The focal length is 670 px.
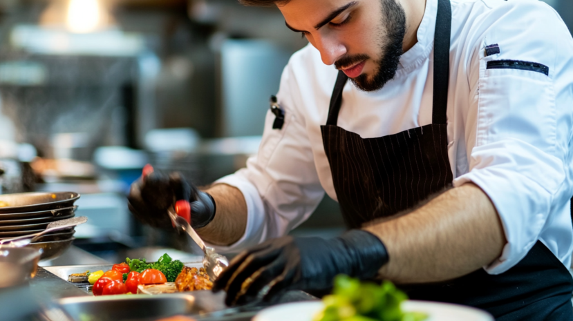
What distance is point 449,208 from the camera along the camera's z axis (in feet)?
4.11

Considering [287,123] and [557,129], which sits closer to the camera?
[557,129]

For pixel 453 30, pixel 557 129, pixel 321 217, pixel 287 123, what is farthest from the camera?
pixel 321 217

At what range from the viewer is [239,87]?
20.0ft

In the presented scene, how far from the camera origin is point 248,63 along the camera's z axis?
6062mm

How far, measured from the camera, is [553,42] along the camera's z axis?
1.51 metres

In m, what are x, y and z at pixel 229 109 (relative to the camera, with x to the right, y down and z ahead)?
(-0.52, -0.46, 6.07)

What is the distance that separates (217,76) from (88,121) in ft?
5.24

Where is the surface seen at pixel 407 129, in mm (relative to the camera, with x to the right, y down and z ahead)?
(317, -82, 1758)

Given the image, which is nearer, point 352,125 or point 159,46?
point 352,125

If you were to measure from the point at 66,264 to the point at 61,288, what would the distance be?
563 mm

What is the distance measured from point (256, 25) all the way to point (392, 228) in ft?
15.8

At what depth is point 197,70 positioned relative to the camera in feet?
22.6

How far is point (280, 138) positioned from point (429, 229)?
1014mm

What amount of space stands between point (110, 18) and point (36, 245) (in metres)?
5.42

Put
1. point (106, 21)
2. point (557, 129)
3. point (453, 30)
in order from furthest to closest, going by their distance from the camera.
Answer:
point (106, 21) > point (453, 30) > point (557, 129)

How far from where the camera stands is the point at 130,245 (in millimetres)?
3153

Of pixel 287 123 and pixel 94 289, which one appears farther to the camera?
pixel 287 123

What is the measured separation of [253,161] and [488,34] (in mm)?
925

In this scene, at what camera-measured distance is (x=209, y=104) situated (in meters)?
6.90

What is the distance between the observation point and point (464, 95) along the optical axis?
166cm

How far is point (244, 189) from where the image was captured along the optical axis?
2088 mm

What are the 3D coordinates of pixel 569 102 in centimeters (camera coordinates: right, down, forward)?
(63, -13, 149)
